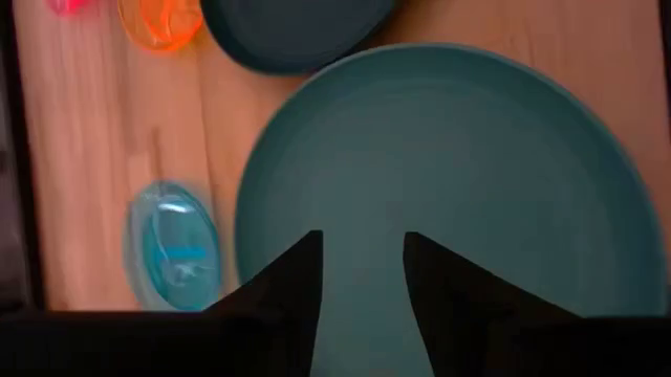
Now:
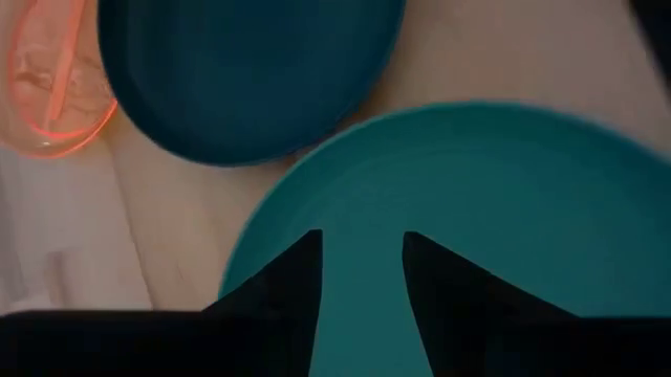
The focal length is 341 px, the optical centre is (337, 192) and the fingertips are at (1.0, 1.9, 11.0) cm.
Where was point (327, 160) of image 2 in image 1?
[332, 81]
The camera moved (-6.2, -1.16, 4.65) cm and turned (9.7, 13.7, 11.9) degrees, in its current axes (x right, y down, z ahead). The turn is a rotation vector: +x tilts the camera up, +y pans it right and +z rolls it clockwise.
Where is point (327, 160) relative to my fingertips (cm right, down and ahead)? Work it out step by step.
Match in image 1: (332, 81)
Lens distortion: small
Corrected for the turn = (332, 81) rotated by (-9.7, -13.7, -11.9) degrees = (234, 151)
Shift in x = 234 - 327 = -93 px
Pixels from centre = 234 - 337 = -103 px
Depth = (focal length · move right - pixels from centre · move ahead) / shift = (341 · (-6.2) - (-103) · 4.65) / (-93) = (-2114.2 - (-478.95)) / (-93) = -1635.25 / (-93) = 17.6 cm
Right of the camera = (x - centre x) · depth / focal length = (327 - 337) · 17.6 / 341 = -0.5 cm
Down from the camera = (y - centre y) · depth / focal length = (160 - 192) · 17.6 / 341 = -1.7 cm
Offset = (right, down, depth) - fingertips = (-0.5, -1.7, 17.6) - (1.0, 1.9, 11.0) = (-1.5, -3.6, 6.6) cm
Is that point where the fingertips would close? no
